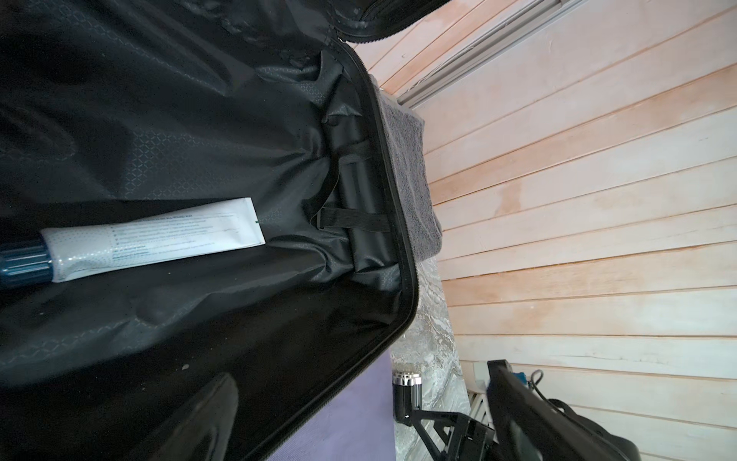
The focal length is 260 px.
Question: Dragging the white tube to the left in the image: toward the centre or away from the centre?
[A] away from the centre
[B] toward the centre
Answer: [A] away from the centre

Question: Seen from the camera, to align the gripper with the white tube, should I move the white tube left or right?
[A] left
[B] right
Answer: [B] right

